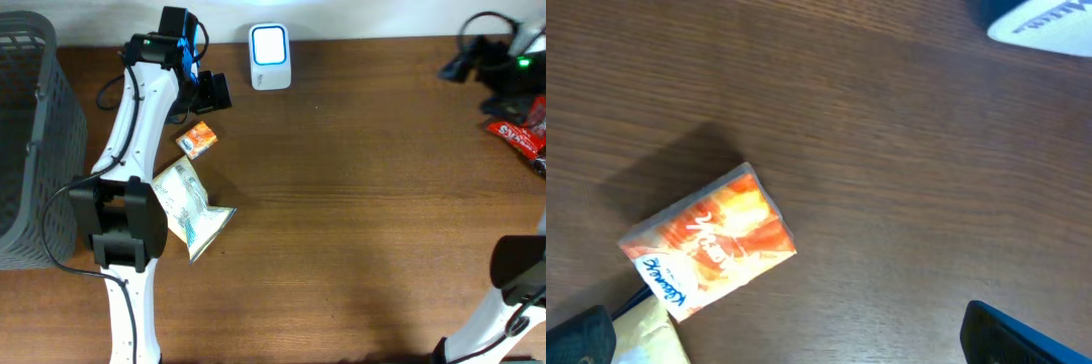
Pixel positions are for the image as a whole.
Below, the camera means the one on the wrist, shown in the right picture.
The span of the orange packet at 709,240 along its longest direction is 7.4 centimeters.
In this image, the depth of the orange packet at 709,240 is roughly 17.3 centimeters.
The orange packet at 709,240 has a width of 5.3 centimeters.
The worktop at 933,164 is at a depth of 21.3 centimeters.
